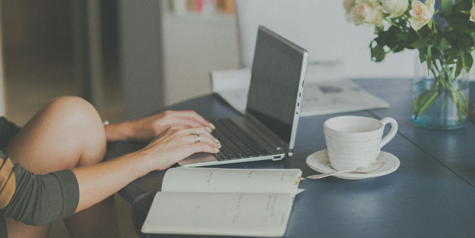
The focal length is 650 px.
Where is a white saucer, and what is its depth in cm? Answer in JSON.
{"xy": [325, 167], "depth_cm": 105.0}
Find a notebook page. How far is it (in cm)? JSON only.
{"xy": [231, 180], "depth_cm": 98.2}
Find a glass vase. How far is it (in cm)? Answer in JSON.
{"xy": [440, 95], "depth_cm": 120.4}
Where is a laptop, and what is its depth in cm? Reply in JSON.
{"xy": [262, 107], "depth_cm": 124.6}
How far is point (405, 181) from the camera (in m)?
1.018
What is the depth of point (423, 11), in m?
1.051
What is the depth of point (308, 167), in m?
1.074
